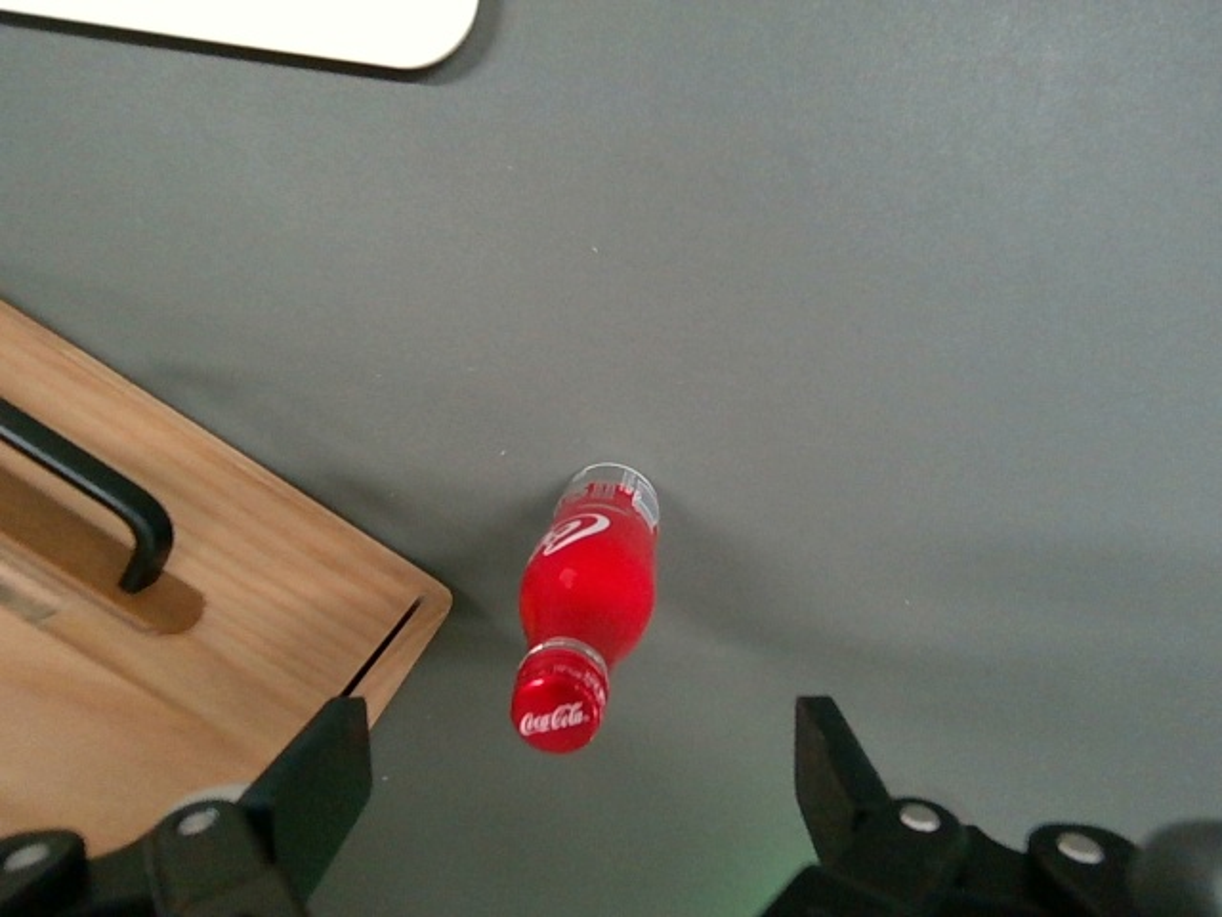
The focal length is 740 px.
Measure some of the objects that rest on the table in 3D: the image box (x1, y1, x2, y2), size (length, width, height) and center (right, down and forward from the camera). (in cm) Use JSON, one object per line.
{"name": "red coca-cola bottle", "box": [512, 462, 659, 753], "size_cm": [4.8, 4.0, 18.3], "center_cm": [-0.6, 4.2, 29.8]}

